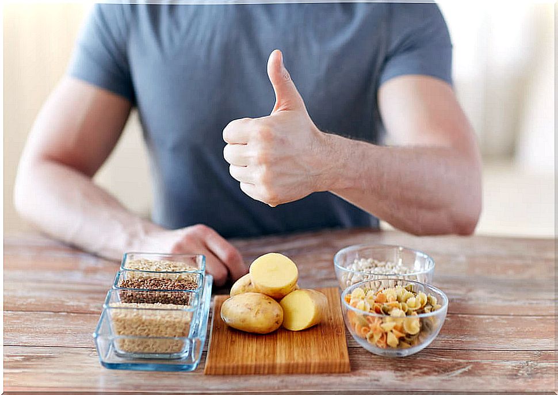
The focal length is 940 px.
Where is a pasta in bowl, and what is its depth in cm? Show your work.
Position in the image: (394, 315)
Edges: (342, 310), (444, 317)
Span in the image = sqrt((444 - 342)**2 + (317 - 310)**2) = 102 px
Physical span ~ 12.0 cm
Depth = focal length * physical span / span in the image = 940 * 12.0 / 102 = 110.6 cm
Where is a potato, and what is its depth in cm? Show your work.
Position in the image: (252, 313)
Edges: (221, 309), (282, 317)
Span in the image = sqrt((282 - 221)**2 + (317 - 309)**2) = 62 px
Physical span ~ 7.5 cm
Depth = focal length * physical span / span in the image = 940 * 7.5 / 62 = 113.7 cm
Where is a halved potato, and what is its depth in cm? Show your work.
Position in the image: (274, 275)
Edges: (249, 267), (295, 282)
Span in the image = sqrt((295 - 249)**2 + (282 - 267)**2) = 48 px
Physical span ~ 6.0 cm
Depth = focal length * physical span / span in the image = 940 * 6.0 / 48 = 117.5 cm
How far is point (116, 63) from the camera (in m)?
1.609
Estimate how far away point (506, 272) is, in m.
1.387
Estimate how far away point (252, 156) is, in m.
1.181
